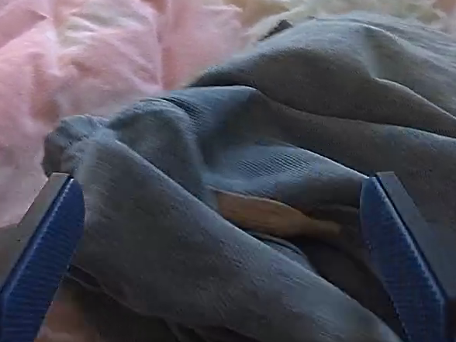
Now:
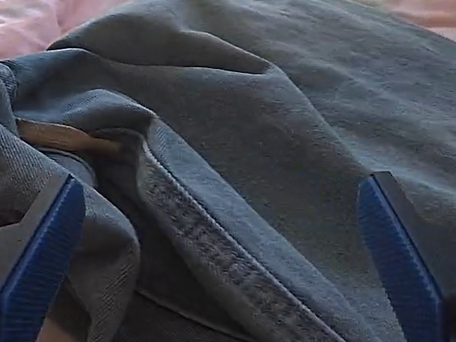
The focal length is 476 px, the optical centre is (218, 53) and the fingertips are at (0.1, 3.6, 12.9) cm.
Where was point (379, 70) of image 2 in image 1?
out of view
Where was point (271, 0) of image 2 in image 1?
[438, 49]
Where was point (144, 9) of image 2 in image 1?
[325, 46]
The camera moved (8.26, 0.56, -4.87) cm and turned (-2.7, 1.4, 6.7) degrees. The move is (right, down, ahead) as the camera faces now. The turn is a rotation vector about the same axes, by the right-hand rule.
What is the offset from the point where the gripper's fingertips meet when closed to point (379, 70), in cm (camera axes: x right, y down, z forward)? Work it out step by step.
Same point in image 1: out of view, so can't triangulate
Depth ≈ 24.7 cm
Right of the camera ≈ 8.7 cm
Down from the camera ≈ 0.9 cm
From the fingertips = (right, down, depth) - fingertips = (8.7, 0.9, 24.7) - (0.1, 3.6, 12.9) = (8.6, -2.7, 11.8) cm
Between the fingers? no
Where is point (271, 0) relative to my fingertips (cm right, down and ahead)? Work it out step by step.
Same point in image 1: (438, 49)
Lens distortion: too large to triangulate
Depth ≈ 29.6 cm
Right of the camera = (x - centre x) · depth / focal length = (271 - 218) · 29.6 / 476 = 3.3 cm
Down from the camera = (y - centre y) · depth / focal length = (0 - 53) · 29.6 / 476 = -3.3 cm
From the fingertips = (right, down, depth) - fingertips = (3.3, -3.3, 29.6) - (0.1, 3.6, 12.9) = (3.2, -6.9, 16.7) cm
Between the fingers? no
